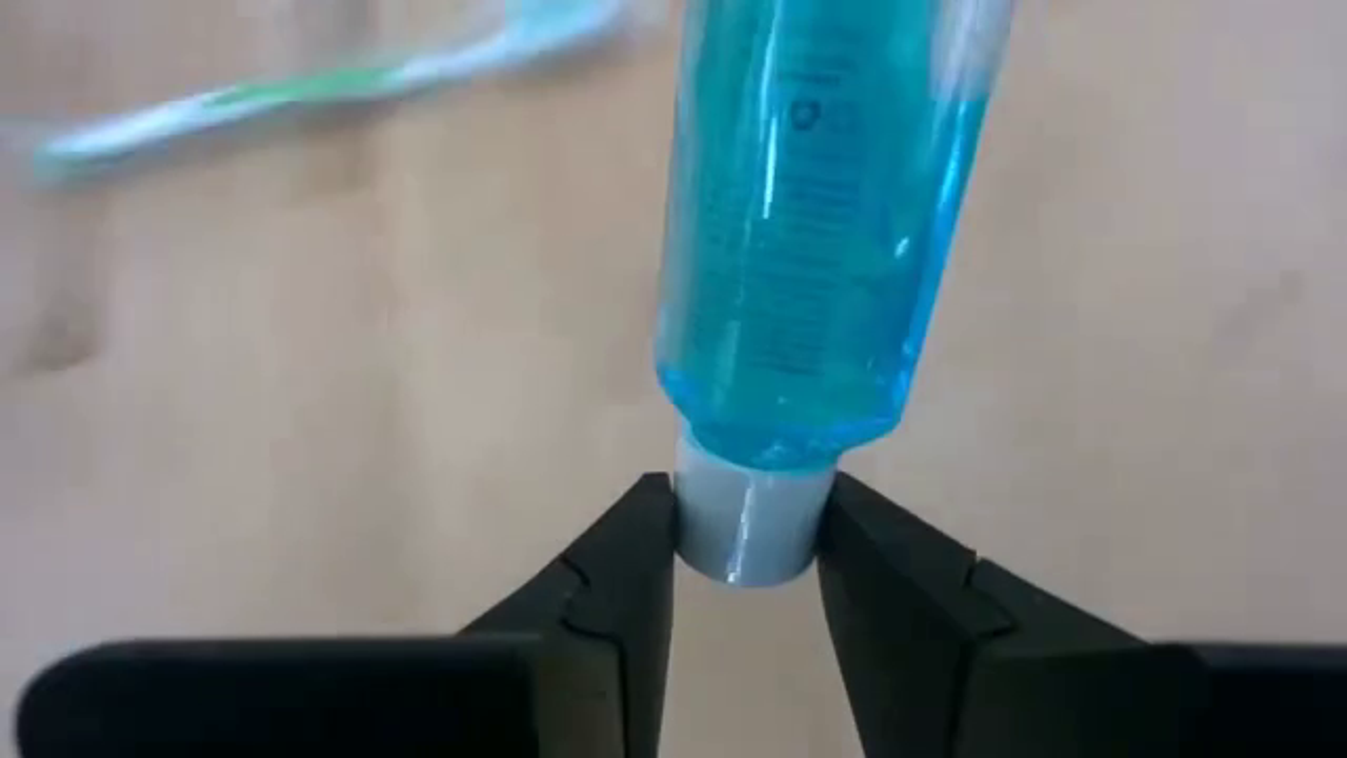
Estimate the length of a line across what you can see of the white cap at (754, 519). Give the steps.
Real span ≈ 1.8 cm
Edges: (680, 502), (815, 534)
Span in pixels = √((815 − 680)² + (534 − 502)²) = 139 px
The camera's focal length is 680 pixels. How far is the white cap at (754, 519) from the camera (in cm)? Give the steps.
Depth = focal length × real span ÷ span in pixels = 680 × 1.8 ÷ 139 = 8.8 cm
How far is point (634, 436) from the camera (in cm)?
16.5
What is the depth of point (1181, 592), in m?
0.139
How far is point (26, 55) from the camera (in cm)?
22.2
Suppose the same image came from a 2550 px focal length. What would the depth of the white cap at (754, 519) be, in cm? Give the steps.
Depth = focal length × real span ÷ span in pixels = 2550 × 1.8 ÷ 139 = 33.0 cm
